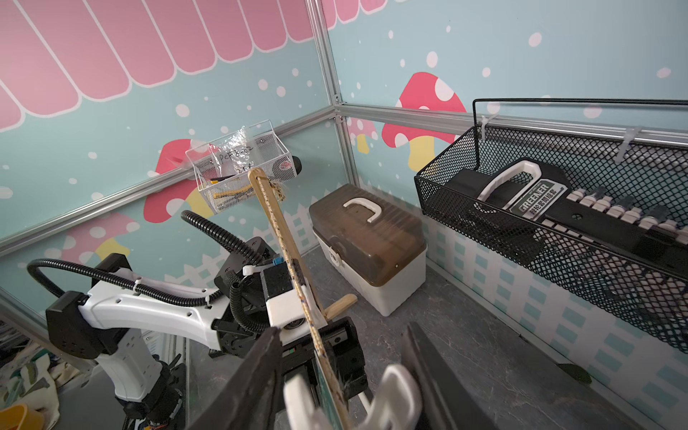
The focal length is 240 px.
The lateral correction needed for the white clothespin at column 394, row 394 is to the right.
